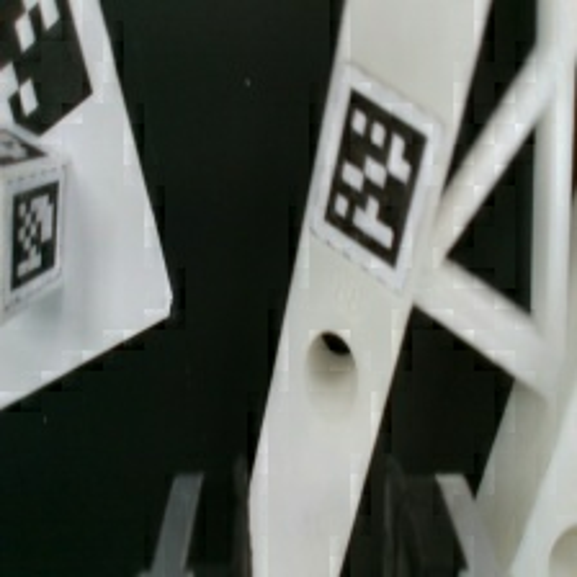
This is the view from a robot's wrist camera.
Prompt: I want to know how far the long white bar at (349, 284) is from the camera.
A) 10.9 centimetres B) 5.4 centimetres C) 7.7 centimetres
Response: A

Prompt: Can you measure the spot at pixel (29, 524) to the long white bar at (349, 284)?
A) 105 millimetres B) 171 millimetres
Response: B

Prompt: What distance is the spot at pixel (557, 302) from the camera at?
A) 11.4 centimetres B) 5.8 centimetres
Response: A

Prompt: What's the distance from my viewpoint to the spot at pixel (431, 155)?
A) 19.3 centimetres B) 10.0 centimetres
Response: B

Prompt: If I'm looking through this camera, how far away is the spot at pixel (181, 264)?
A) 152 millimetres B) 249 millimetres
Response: A

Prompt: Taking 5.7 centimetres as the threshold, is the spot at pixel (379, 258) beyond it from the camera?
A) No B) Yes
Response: B

